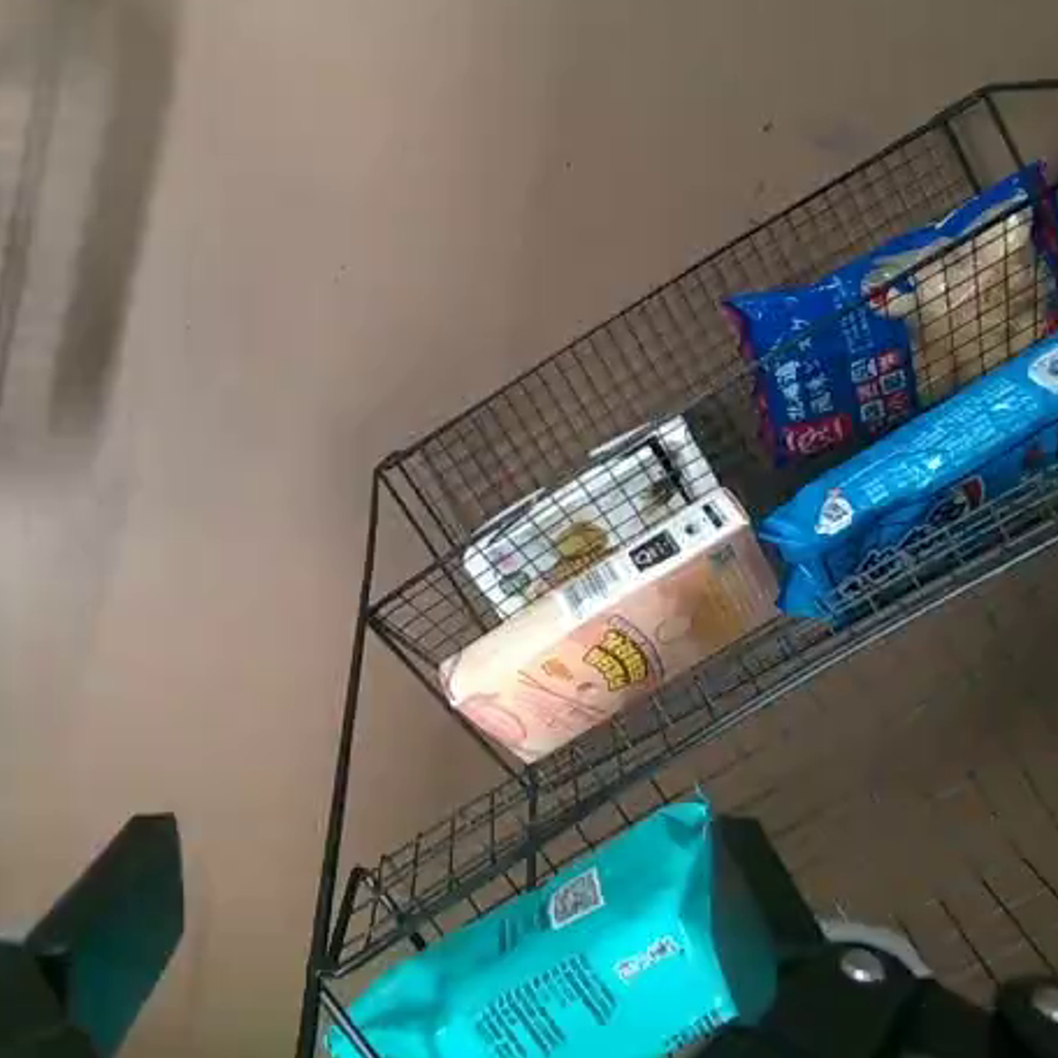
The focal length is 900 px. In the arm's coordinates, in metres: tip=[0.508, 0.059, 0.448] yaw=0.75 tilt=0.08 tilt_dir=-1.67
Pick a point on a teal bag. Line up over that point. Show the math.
Teal bag: at (546, 970)
Going straight down, the gripper lands at: (530, 481)
Gap right in the image ≈ 0.015 m
Gap up in the image ≈ -0.073 m
Image right, in the arm's axes = (cos(yaw), sin(yaw)) = (cos(0.75), sin(0.75)) = (0.732, 0.682)
Image up, in the arm's axes = (-sin(yaw), cos(yaw)) = (-0.682, 0.732)
Move = gap right * image right + gap up * image up = 0.015 * (0.732, 0.682) + (-0.073) * (-0.682, 0.732) = (0.061, -0.043) m
New position = tip + move = (0.508, 0.059) + (0.061, -0.043) = (0.569, 0.016) m
Length of the move = sqrt(0.061^2 + (-0.043)^2) = 0.075 m
Lined up to begin with (within 0.02 m)? 0.075 >= 0.02, so no
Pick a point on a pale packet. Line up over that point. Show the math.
Pale packet: at (604, 613)
Going straight down, the gripper lands at: (530, 481)
Gap right in the image ≈ 0.039 m
Gap up in the image ≈ -0.032 m
Image right, in the arm's axes = (cos(yaw), sin(yaw)) = (cos(0.75), sin(0.75)) = (0.732, 0.682)
Image up, in the arm's axes = (-sin(yaw), cos(yaw)) = (-0.682, 0.732)
Move = gap right * image right + gap up * image up = 0.039 * (0.732, 0.682) + (-0.032) * (-0.682, 0.732) = (0.050, 0.003) m
New position = tip + move = (0.508, 0.059) + (0.050, 0.003) = (0.558, 0.062) m
Length of the move = sqrt(0.050^2 + 0.003^2) = 0.050 m
Lined up to begin with (within 0.02 m)? 0.050 >= 0.02, so no
